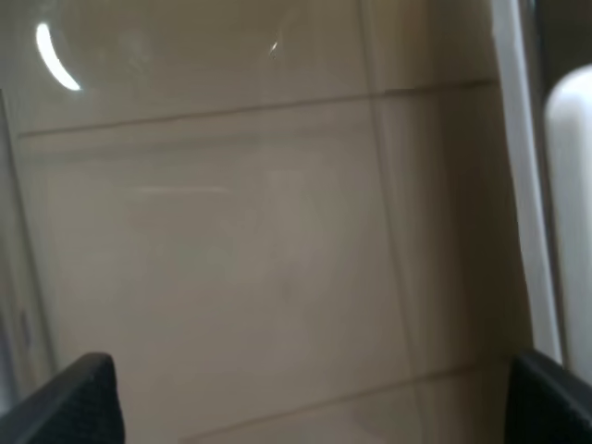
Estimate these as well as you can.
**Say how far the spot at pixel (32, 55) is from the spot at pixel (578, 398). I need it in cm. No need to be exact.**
About 22 centimeters.

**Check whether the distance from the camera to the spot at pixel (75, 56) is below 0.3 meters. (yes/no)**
Yes.

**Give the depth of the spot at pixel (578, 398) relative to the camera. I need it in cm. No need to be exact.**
About 9 centimeters.

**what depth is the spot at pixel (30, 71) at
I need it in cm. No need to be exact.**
About 22 centimeters.

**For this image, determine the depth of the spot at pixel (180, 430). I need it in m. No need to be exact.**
About 0.25 meters.

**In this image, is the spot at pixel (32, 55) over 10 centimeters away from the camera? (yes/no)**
Yes.

